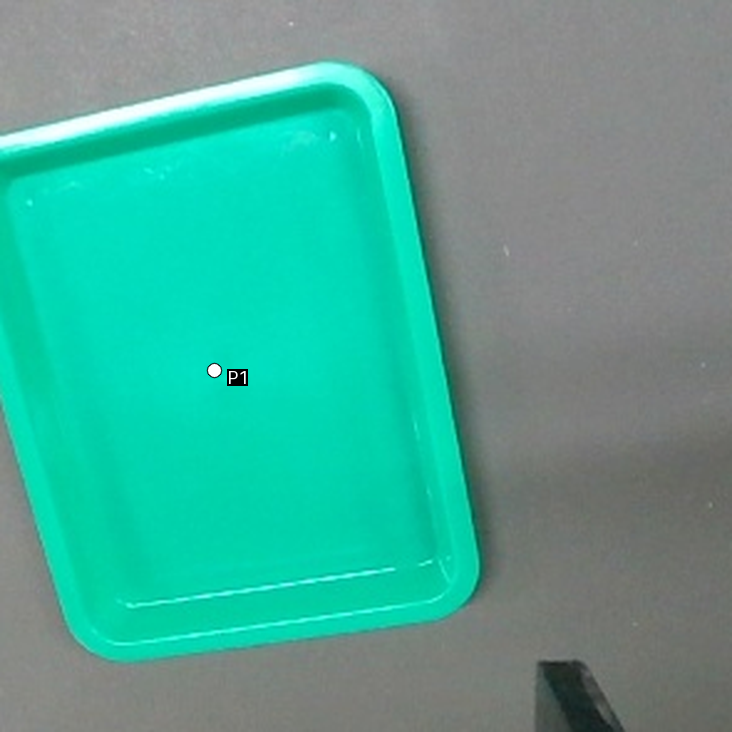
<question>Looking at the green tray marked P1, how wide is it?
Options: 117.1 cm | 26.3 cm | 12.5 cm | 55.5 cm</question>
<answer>26.3 cm</answer>
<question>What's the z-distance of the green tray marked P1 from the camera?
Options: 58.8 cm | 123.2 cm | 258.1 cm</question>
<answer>58.8 cm</answer>
